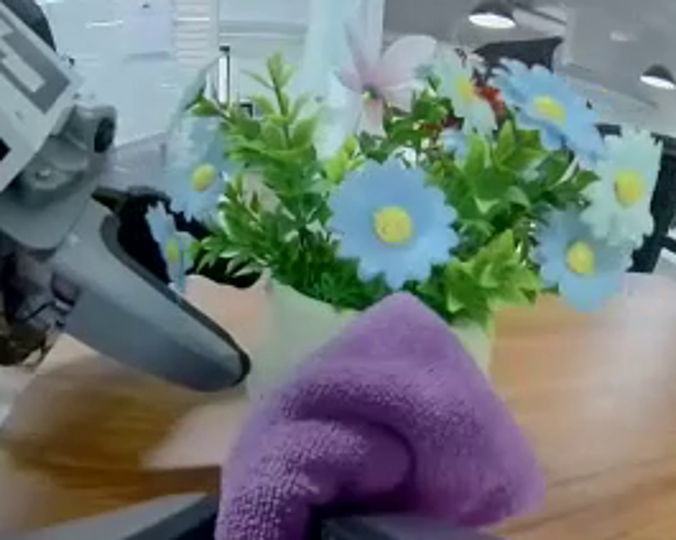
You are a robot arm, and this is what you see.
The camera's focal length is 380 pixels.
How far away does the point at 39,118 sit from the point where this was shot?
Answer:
0.102 metres
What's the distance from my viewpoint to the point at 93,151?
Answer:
0.147 metres
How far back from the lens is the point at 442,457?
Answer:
0.094 metres
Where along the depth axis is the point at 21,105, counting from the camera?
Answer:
0.095 metres
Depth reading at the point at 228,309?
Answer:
0.292 metres
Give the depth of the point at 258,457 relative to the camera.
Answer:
0.088 metres
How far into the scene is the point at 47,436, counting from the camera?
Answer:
0.154 metres
